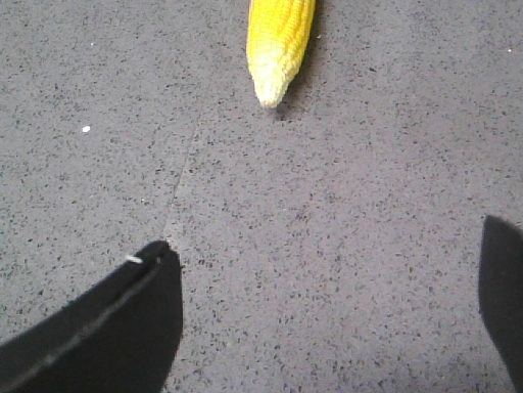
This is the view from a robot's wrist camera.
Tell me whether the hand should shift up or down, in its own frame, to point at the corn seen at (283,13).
up
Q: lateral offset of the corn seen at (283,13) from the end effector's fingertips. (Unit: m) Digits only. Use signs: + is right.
-0.034
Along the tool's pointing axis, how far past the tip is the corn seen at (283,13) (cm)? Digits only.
27.2
